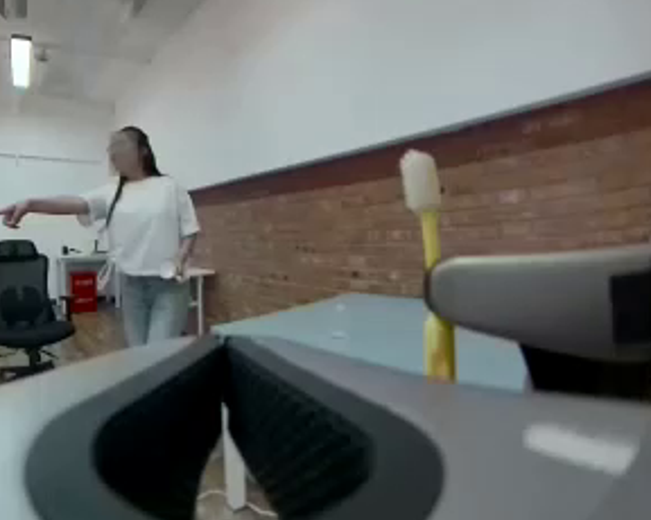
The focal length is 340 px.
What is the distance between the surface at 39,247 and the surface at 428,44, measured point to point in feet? approx 15.8 feet
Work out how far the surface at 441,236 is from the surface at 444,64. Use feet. Close to 2.1 feet.
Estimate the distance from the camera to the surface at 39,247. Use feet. Close to 11.5 feet.
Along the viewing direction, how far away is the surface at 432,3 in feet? I'd estimate 3.6 feet.
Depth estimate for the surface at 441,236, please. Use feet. Estimated at 4.6 feet.
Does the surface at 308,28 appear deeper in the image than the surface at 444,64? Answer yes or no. yes
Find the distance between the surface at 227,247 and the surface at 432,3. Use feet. roughly 6.5 feet
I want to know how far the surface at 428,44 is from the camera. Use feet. Around 3.8 feet.
